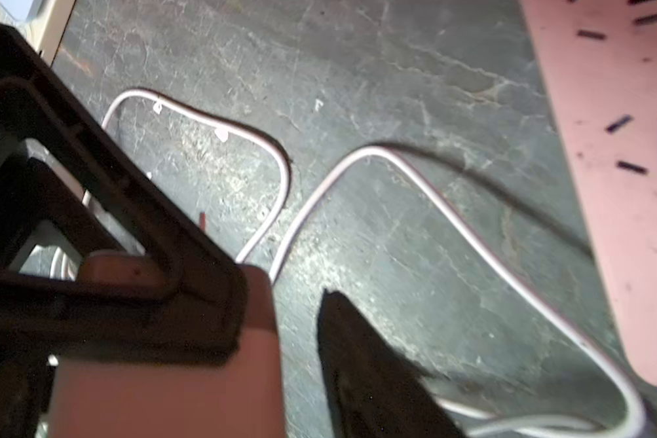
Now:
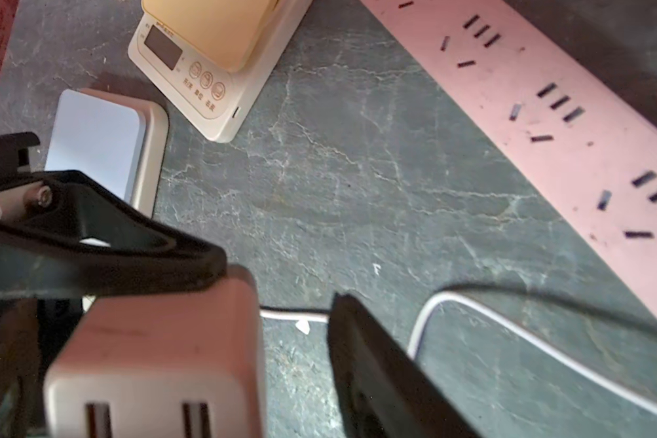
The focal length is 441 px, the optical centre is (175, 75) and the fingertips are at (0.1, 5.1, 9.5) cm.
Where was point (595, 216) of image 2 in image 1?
[597, 136]
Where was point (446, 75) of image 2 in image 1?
out of view
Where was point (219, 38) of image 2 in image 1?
out of view
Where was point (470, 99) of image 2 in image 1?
out of view
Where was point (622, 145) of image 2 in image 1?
out of view
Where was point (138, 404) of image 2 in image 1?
out of view
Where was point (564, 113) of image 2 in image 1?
[640, 14]
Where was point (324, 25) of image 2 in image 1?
out of view
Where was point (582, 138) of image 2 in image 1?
[641, 50]
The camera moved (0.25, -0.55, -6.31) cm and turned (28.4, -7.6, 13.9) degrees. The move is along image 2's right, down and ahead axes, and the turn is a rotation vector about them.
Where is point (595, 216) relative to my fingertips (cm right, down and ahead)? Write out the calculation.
In image 1: (597, 136)
Lens distortion: small
Without the rotation = (597, 136) rotated by (-28.4, 7.6, -13.9) degrees = (850, 266)
Parallax in x = 850 - 595 = 255 px
Pixels from centre = 850 - 175 = 675 px
Depth = (focal length * move right - pixels from centre * move ahead) / parallax = (441 * 0.25 - 675 * (-6.31)) / 255 = (110.25 - (-4259.25)) / 255 = 4369.5 / 255 = 17.1 cm
Right of the camera ~ 16.3 cm
Down from the camera ~ 5.1 cm
From the fingertips = (right, down, depth) - fingertips = (16.3, 5.1, 17.1) - (0.1, 5.1, 9.5) = (16.2, 0.0, 7.6) cm
Is that point where the fingertips would close? no
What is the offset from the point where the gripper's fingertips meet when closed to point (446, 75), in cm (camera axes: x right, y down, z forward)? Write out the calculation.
In image 1: out of view, so can't triangulate
Estimated depth ~ 21.8 cm
Right of the camera = (x - centre x) * depth / focal length = (446 - 175) * 21.8 / 441 = 13.4 cm
Down from the camera = (y - centre y) * depth / focal length = (75 - 75) * 21.8 / 441 = 0.0 cm
From the fingertips = (right, down, depth) - fingertips = (13.4, 0.0, 21.8) - (0.1, 5.1, 9.5) = (13.3, -5.1, 12.3) cm
Is that point where the fingertips would close? no
